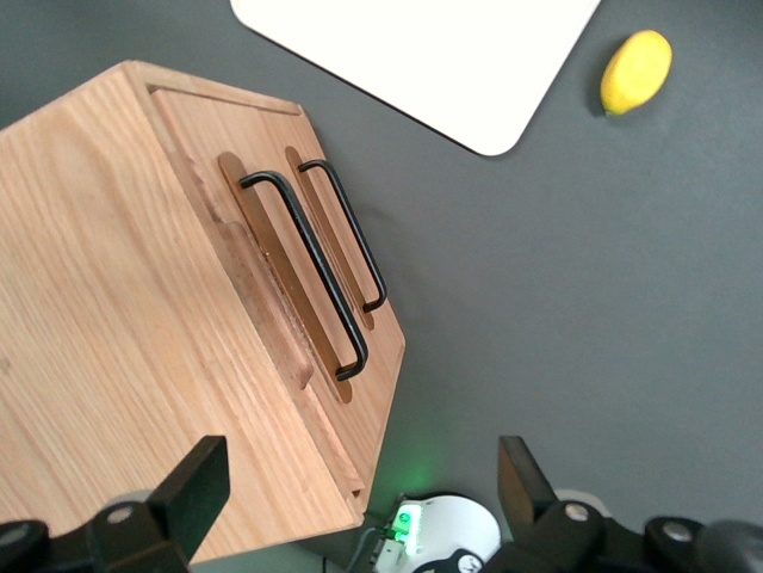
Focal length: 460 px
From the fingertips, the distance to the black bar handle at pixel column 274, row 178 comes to 218 mm.
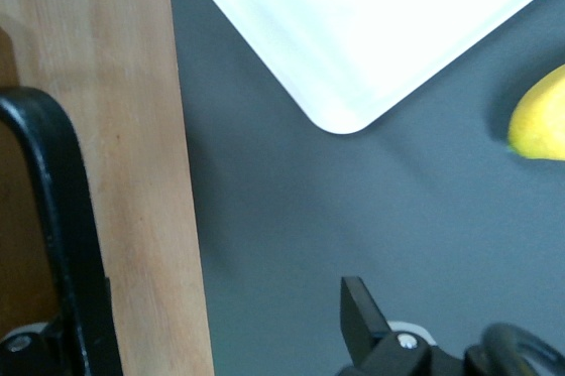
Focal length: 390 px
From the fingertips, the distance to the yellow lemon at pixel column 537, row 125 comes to 221 mm.
